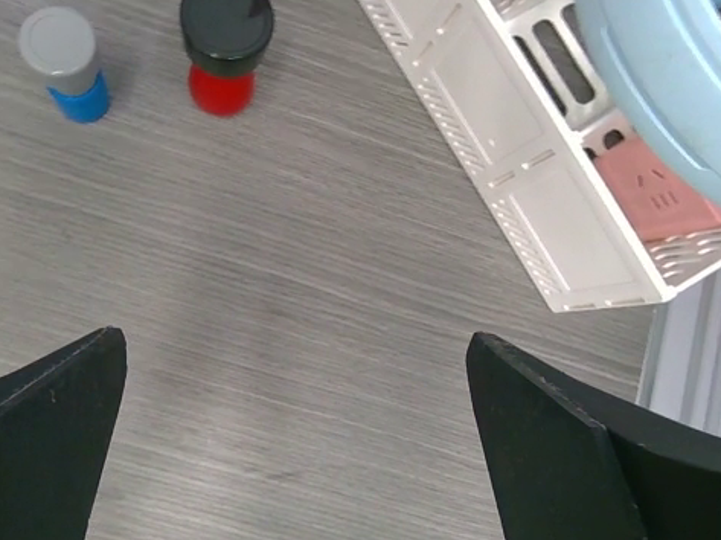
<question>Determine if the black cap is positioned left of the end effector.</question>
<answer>Yes</answer>
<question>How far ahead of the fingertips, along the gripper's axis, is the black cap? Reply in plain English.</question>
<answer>The black cap is 0.170 m ahead.</answer>
